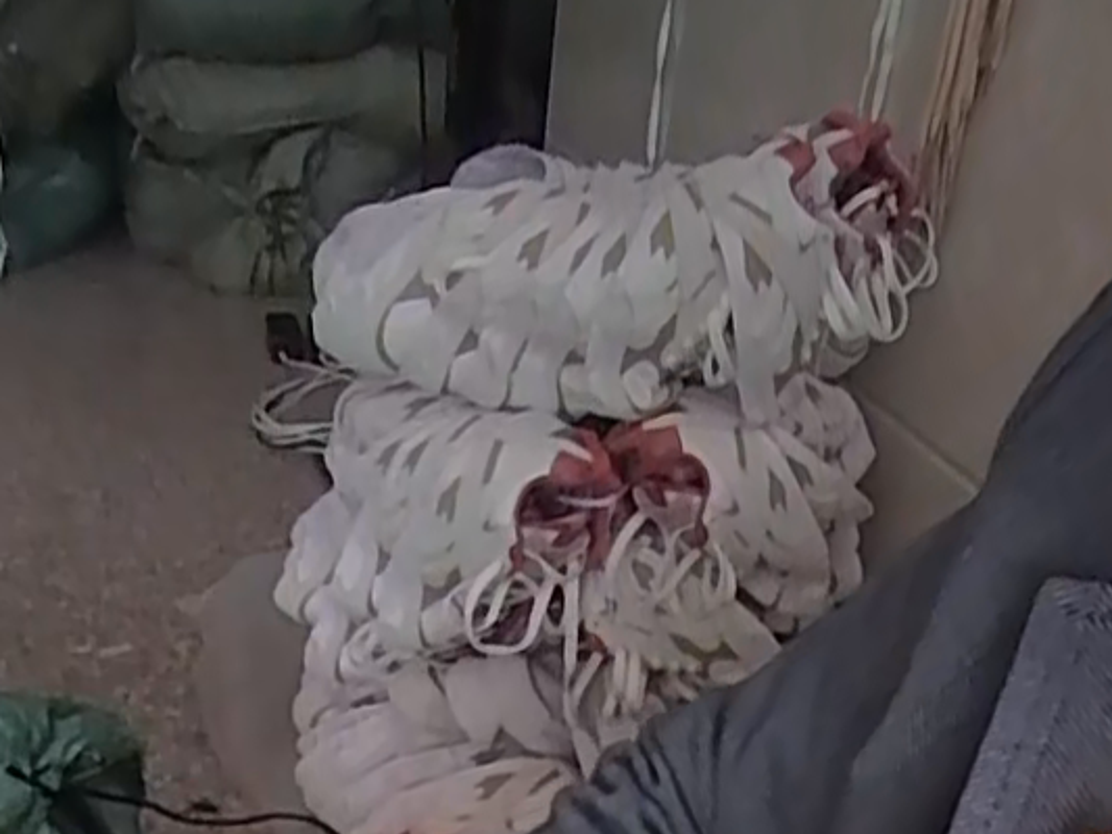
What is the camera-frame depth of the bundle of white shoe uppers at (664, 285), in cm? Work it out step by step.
Opposite edges: (313, 313), (935, 253)
Real span parallel to the image plane: about 39.7 cm
Apparent span = sqrt((935 - 313)^2 + (313 - 253)^2) = 625 px
Focal length: about 1220 px
Distance = focal length * real span / apparent span = 1220 * 39.7 / 625 = 77.5 cm
